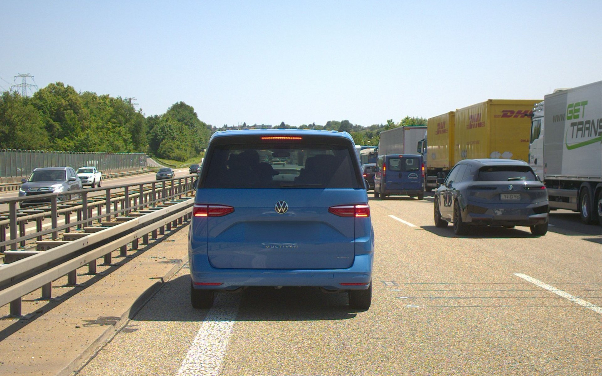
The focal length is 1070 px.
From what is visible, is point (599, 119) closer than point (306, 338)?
No

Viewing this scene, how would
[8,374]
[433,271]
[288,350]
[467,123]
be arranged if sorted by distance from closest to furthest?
[8,374], [288,350], [433,271], [467,123]

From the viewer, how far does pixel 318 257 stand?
10359 millimetres

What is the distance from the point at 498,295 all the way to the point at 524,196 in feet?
32.7

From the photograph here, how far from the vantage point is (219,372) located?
7.99 meters

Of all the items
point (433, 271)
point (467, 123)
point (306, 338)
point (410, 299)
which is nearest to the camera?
point (306, 338)

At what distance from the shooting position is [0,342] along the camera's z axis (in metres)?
8.58

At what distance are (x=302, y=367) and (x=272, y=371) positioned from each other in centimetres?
30

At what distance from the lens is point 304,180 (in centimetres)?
1059

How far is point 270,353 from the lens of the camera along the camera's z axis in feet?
28.9

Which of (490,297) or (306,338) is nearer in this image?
(306,338)

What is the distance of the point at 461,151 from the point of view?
50797 mm

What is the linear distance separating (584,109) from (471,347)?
68.4ft

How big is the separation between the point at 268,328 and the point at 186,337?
0.88 metres

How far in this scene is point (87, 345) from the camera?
28.5 feet

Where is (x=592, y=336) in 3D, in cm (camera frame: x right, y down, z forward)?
(268, 138, 979)

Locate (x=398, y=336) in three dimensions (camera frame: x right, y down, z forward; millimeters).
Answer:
(884, 1356, 9588)

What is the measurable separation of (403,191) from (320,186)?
116ft

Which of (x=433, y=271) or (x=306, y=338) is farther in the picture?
(x=433, y=271)

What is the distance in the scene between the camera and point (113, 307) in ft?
35.9

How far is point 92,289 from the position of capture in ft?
40.6

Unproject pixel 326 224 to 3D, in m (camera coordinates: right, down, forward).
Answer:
(0.27, 0.39, 10.41)

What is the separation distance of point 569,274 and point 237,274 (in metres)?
6.65
